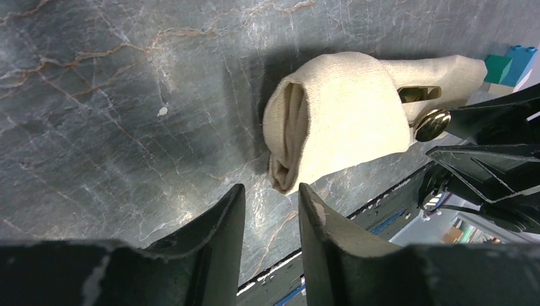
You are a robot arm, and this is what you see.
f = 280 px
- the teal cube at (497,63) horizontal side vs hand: Right.
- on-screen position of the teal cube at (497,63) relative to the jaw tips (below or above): Above.
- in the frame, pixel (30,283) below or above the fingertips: Below.
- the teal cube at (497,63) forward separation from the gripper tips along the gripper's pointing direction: 241mm.
